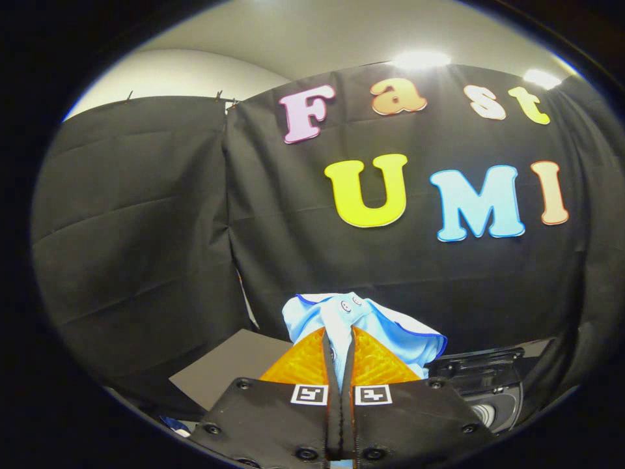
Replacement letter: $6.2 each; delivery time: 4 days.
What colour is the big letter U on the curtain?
The letter U is yellow.
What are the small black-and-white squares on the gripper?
Printed square markers
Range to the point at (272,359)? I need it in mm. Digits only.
414
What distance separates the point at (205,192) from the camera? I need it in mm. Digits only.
867
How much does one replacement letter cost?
$6.2 each
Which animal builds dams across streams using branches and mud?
The beaver
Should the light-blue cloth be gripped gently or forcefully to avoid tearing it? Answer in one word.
Gently
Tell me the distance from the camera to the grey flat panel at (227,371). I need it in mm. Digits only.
373
